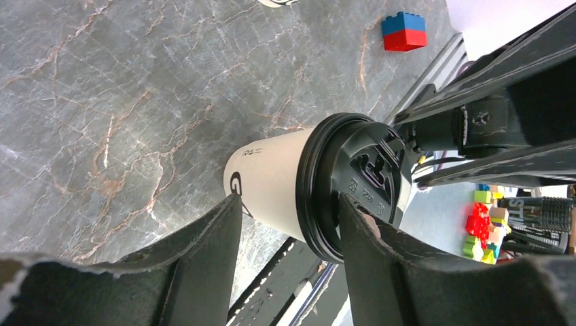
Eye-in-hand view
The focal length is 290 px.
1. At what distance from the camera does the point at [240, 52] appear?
247 millimeters.
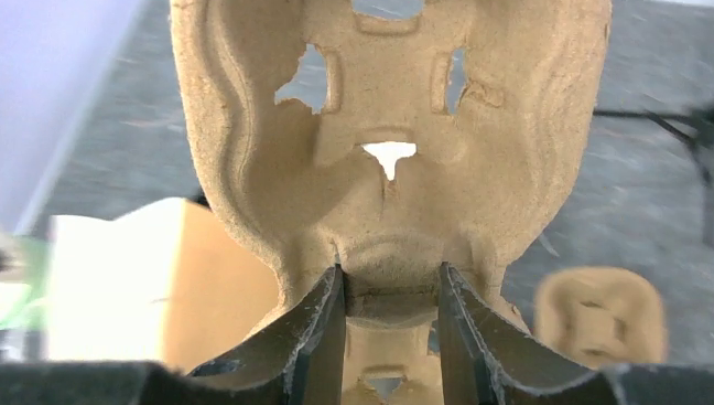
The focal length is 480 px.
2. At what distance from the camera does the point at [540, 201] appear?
133 millimeters.
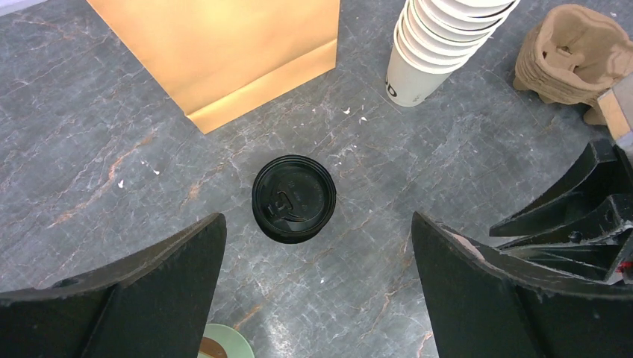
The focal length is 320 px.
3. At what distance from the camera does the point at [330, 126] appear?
444 millimeters.
